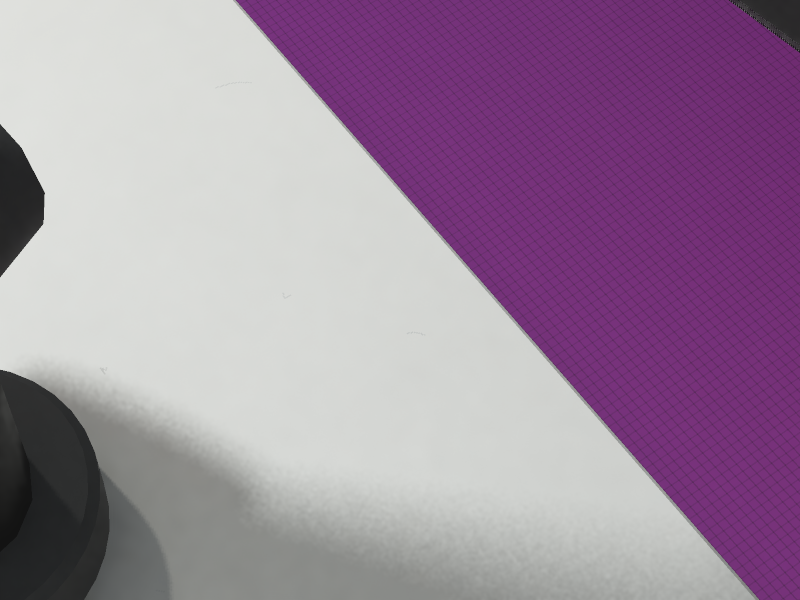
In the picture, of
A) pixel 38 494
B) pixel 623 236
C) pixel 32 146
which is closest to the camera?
pixel 38 494

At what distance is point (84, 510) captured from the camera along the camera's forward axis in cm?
70.7

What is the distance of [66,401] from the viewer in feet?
2.533

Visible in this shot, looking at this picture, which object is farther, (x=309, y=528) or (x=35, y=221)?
(x=309, y=528)

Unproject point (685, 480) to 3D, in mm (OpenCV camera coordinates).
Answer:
(272, 172, 1813)

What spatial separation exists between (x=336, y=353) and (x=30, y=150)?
0.567ft

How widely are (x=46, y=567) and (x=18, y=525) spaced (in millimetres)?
19

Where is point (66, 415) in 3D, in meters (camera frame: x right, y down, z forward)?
(-0.128, 0.044, 0.729)

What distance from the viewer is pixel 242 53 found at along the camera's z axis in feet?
2.856

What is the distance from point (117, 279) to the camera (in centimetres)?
80.4

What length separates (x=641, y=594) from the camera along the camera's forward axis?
0.726 m

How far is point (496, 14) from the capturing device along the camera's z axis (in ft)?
6.984

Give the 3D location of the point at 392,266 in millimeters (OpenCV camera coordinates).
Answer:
(-3, -14, 807)

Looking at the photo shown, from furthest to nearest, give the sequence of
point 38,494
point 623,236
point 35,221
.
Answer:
point 623,236
point 38,494
point 35,221

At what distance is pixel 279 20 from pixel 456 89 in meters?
0.220

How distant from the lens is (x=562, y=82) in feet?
6.811

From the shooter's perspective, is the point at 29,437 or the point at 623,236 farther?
the point at 623,236

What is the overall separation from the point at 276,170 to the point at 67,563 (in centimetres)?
21.7

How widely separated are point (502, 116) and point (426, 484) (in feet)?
4.367

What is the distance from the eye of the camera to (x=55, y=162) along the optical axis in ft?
2.746

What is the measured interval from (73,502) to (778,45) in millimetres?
1538

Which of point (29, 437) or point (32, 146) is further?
point (32, 146)

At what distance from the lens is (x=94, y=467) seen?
719mm
